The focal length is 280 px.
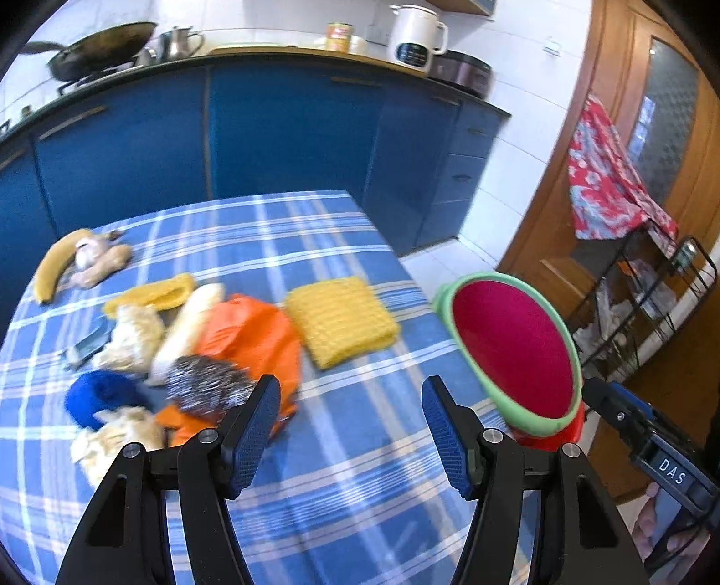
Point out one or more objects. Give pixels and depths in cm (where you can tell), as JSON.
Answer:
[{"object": "yellow knitted cloth", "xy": [341, 321], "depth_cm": 22.2}, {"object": "blue checked tablecloth", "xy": [351, 451], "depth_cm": 17.0}, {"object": "orange plastic bag", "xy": [251, 332], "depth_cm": 18.8}, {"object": "small wrapper", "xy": [88, 344]}, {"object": "banana", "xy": [57, 264]}, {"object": "steel scourer", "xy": [203, 383], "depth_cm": 13.7}]

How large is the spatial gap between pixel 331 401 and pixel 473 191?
1401 millimetres

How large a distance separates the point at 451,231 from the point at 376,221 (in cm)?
62.0

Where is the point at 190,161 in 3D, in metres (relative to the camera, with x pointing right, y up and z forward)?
(-0.351, 0.279, 0.464)

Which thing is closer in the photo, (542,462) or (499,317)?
(542,462)

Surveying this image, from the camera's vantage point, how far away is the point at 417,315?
10.85 inches

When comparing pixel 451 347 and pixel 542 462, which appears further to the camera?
pixel 451 347

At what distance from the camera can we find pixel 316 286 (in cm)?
24.8

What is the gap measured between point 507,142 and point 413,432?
138.0 centimetres

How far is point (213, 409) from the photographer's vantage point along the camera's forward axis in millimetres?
135

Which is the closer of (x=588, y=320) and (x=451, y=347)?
(x=451, y=347)

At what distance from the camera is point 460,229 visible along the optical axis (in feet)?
4.866

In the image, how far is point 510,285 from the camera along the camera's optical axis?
0.396 meters

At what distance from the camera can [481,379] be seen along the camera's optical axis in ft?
0.788

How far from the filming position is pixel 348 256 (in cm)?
32.2

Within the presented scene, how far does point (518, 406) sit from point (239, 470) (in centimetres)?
25.3

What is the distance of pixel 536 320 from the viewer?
392 mm

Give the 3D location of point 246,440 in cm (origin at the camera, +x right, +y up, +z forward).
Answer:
(-3.5, -4.5, 7.3)
